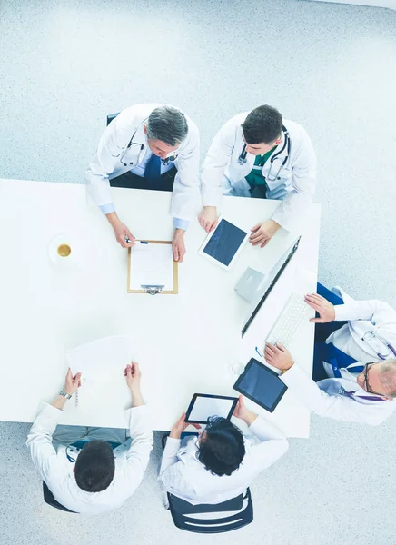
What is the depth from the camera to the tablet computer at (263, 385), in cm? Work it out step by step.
Opposite edges: (241, 373), (281, 398)
Real size across the line of sight ≈ 18.7 cm
Size in pixels = √((281 - 241)² + (398 - 373)²) = 47 px
Focal length ≈ 450 px
Distance = focal length · real size / size in pixels = 450 · 18.7 / 47 = 179.0 cm
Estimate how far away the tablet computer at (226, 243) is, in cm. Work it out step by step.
Opposite edges: (235, 224), (213, 261)
Real size across the line of sight ≈ 17.6 cm
Size in pixels = √((235 - 213)² + (261 - 224)²) = 43 px
Distance = focal length · real size / size in pixels = 450 · 17.6 / 43 = 184.2 cm
